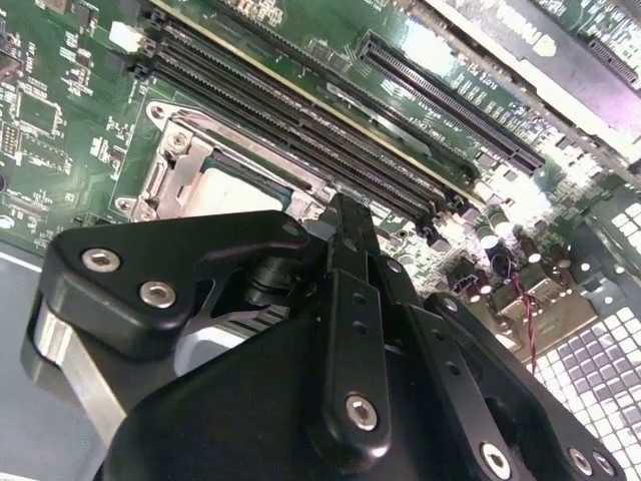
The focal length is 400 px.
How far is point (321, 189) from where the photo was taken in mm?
188

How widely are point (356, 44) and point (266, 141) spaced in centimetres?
5.5

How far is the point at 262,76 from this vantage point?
6.16 inches

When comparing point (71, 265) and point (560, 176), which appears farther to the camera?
point (560, 176)

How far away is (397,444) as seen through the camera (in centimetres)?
6.8

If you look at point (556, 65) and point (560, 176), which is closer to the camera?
point (556, 65)

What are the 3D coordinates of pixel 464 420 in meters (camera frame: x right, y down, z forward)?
(0.025, 0.032, 0.069)

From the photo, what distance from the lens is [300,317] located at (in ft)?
0.313

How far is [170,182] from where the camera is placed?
18.4cm

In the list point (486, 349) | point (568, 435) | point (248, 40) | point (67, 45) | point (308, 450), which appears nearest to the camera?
point (308, 450)

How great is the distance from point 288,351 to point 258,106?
116 millimetres

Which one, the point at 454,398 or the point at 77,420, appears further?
the point at 77,420

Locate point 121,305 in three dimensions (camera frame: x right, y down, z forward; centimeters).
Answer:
(-3.3, 1.1, 6.5)

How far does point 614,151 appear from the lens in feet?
0.319

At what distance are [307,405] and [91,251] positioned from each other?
0.048 metres

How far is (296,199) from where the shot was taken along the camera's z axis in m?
0.185

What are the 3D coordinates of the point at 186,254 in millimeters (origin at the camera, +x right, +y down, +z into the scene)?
(-28, 3, 83)

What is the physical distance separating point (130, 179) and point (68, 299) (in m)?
0.139

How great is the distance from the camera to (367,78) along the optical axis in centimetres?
15.7

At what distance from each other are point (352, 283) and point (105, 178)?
15.2 cm

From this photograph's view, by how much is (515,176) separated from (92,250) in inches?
6.78

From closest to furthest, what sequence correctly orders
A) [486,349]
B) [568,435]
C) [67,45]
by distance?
[568,435] → [486,349] → [67,45]

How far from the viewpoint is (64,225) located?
0.211m
